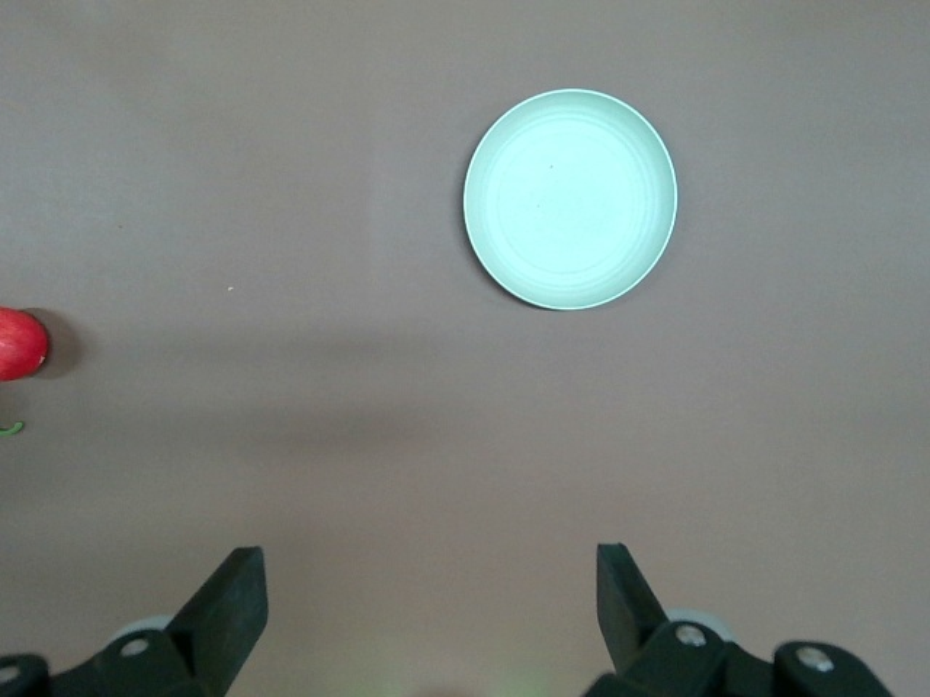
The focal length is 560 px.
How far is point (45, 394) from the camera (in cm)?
62.3
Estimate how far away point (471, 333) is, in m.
0.628
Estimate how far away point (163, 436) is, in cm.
63.6
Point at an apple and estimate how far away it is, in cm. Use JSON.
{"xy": [19, 343], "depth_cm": 56.5}
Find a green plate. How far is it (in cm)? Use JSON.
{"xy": [570, 199], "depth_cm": 60.7}
